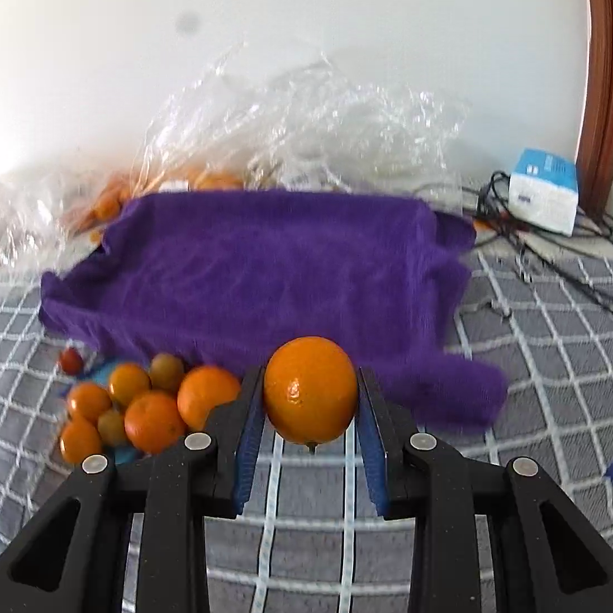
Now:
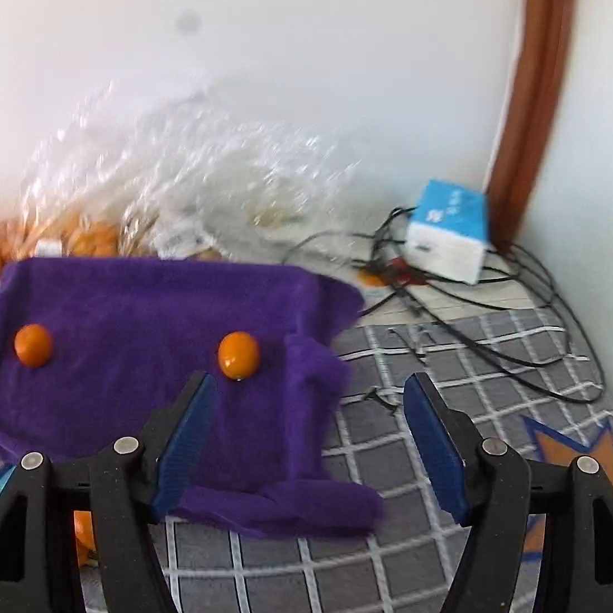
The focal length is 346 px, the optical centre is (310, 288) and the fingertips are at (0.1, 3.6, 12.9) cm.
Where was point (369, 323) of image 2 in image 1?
[480, 252]
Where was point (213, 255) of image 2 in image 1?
[338, 190]
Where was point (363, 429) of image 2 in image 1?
[479, 332]
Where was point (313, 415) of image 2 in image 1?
[436, 303]
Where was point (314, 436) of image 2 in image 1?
[437, 327]
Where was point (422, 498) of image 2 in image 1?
[537, 394]
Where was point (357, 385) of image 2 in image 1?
[473, 298]
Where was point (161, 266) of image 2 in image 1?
[288, 197]
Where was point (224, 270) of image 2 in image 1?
[349, 199]
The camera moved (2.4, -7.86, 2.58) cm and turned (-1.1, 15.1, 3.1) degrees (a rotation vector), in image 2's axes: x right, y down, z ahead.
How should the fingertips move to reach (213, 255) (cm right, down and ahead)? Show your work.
In image 1: (338, 190)
Lens distortion: small
Corrected for the turn = (338, 190) rotated by (1.1, -15.1, -3.1) degrees = (240, 182)
Disparity in y = 182 - 255 = -73 px
Pixels from centre = 182 - 288 = -106 px
Depth = (focal length * move down - pixels from centre * move ahead) / disparity = (346 * (-7.86) - (-106) * 2.58) / (-73) = (-2719.56 - (-273.48)) / (-73) = -2446.08 / (-73) = 33.5 cm
Right of the camera ≈ -9.7 cm
Down from the camera ≈ -3.4 cm
From the fingertips = (right, down, depth) - fingertips = (-9.7, -3.4, 33.5) - (0.1, 3.6, 12.9) = (-9.8, -7.0, 20.6) cm
Between the fingers? no
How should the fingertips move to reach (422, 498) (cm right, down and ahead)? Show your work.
In image 1: (537, 394)
Lens distortion: too large to triangulate
Depth by eye ≈ 18.7 cm
Right of the camera ≈ 7.3 cm
Down from the camera ≈ 13.7 cm
From the fingertips = (right, down, depth) - fingertips = (7.3, 13.7, 18.7) - (0.1, 3.6, 12.9) = (7.2, 10.1, 5.8) cm
Between the fingers? no
